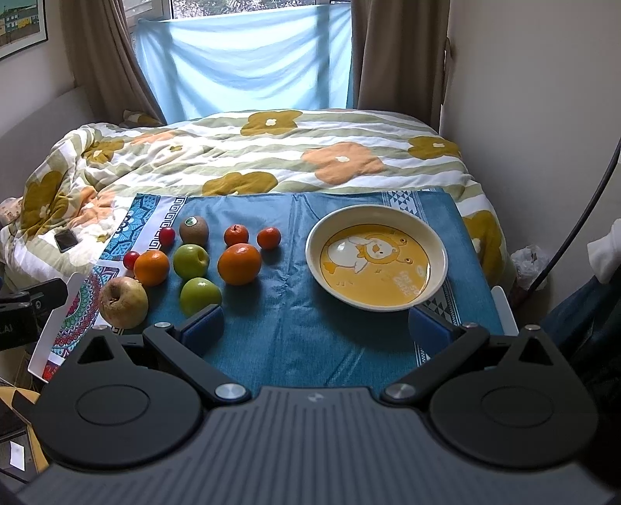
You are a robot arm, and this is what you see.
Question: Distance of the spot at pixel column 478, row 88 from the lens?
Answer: Around 1.01 metres

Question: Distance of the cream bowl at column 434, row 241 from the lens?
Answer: Around 0.41 metres

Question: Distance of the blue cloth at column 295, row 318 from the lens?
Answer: Around 0.35 metres

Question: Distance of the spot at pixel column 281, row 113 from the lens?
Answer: Around 1.31 metres

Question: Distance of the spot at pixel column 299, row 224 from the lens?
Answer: Around 0.49 metres

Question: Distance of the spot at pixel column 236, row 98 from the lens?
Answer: Around 1.58 metres

